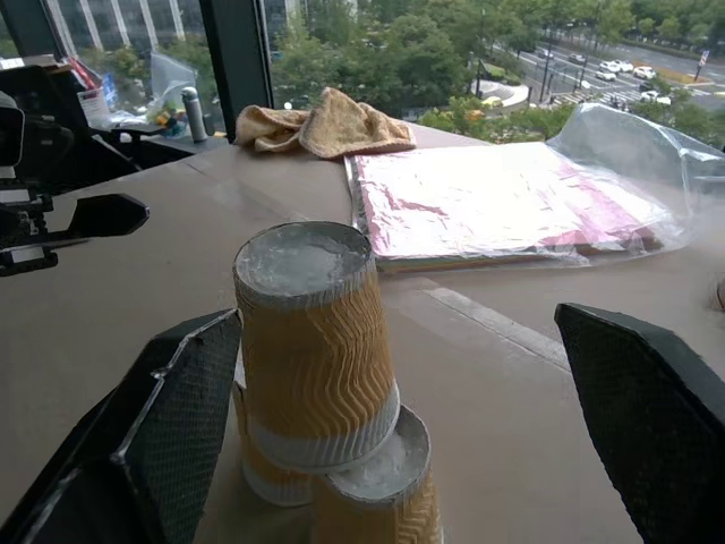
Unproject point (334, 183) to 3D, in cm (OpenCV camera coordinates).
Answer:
(-3.2, -12.2, 61.4)

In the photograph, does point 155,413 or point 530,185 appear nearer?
point 155,413

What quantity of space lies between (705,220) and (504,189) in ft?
0.65

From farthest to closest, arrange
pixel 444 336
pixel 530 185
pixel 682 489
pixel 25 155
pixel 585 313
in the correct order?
pixel 530 185, pixel 444 336, pixel 25 155, pixel 585 313, pixel 682 489

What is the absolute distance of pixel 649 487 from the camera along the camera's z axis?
2.73 inches

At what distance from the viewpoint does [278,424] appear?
179 millimetres

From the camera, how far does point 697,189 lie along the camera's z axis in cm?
41.9

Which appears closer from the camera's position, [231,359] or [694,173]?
[231,359]

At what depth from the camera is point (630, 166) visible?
1.588 feet

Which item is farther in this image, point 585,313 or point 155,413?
point 585,313

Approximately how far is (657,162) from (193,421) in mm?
519

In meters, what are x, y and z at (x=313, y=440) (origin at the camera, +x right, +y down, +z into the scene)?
(-0.018, 0.067, 0.176)

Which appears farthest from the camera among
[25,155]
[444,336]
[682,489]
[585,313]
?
[444,336]

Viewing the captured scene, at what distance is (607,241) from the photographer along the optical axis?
411 mm

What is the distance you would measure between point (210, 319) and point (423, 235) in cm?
38.3

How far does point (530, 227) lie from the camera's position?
17.74 inches

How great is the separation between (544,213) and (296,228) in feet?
1.17

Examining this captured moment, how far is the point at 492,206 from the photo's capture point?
0.50 m

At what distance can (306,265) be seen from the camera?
167mm

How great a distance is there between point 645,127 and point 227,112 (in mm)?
837

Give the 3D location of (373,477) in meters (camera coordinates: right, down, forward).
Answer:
(0.006, 0.087, 0.187)

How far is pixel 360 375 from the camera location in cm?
17.4

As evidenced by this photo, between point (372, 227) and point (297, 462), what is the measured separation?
0.32 meters
